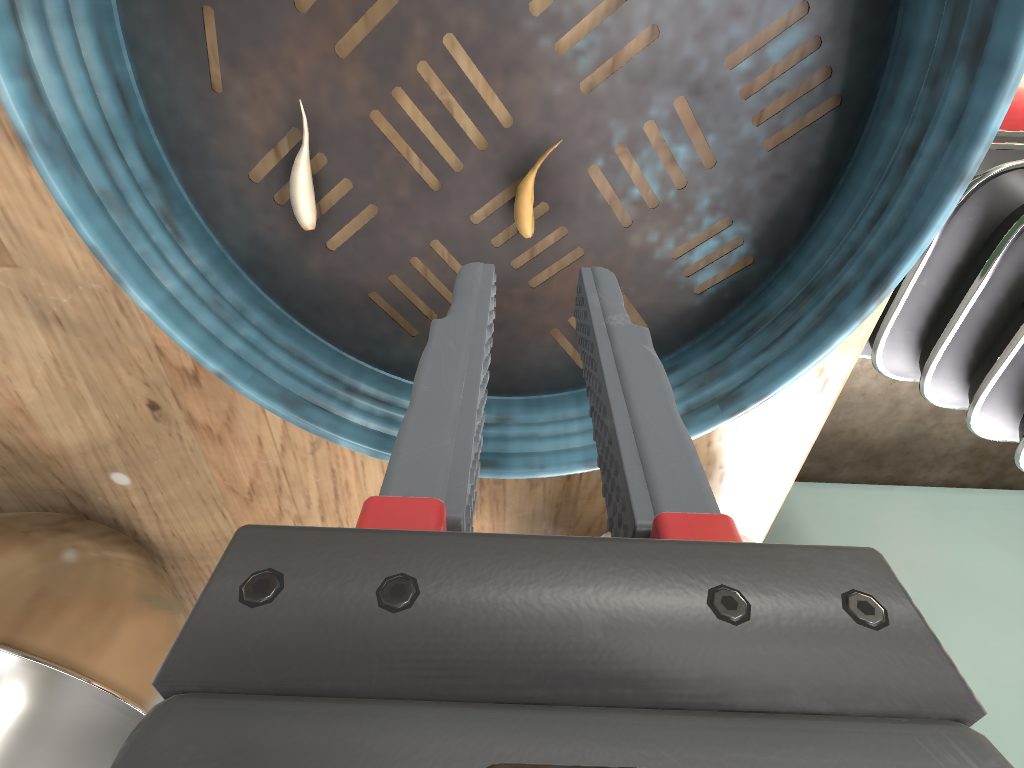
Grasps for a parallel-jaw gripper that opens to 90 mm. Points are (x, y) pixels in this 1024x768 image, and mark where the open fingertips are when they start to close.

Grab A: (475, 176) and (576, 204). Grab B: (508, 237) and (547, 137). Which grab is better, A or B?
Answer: A

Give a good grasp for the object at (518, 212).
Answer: [[488, 176], [566, 200]]

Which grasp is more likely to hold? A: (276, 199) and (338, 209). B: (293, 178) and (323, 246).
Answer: A

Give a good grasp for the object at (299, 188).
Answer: [[272, 166], [341, 190]]

